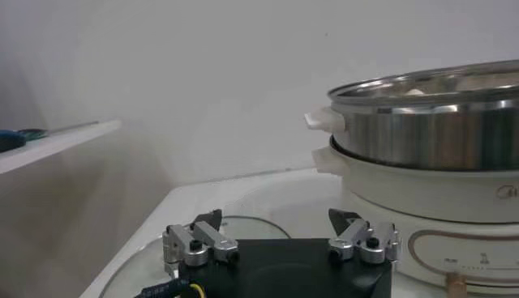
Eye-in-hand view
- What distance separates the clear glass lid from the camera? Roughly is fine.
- 42 cm.
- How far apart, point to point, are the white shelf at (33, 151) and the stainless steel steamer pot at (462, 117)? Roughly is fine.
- 53 cm.
